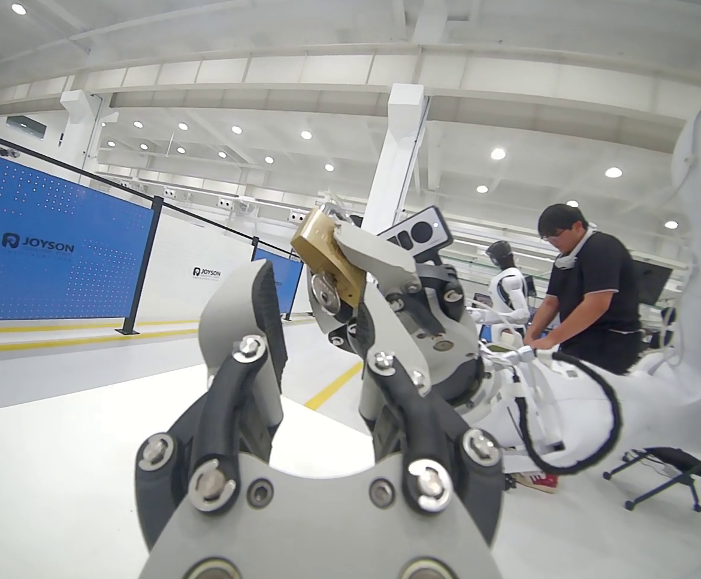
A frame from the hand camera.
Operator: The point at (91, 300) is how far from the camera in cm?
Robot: Roughly 190 centimetres from the viewpoint.
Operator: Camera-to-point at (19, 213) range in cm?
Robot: 138 centimetres from the camera.
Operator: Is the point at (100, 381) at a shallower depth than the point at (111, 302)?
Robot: Yes
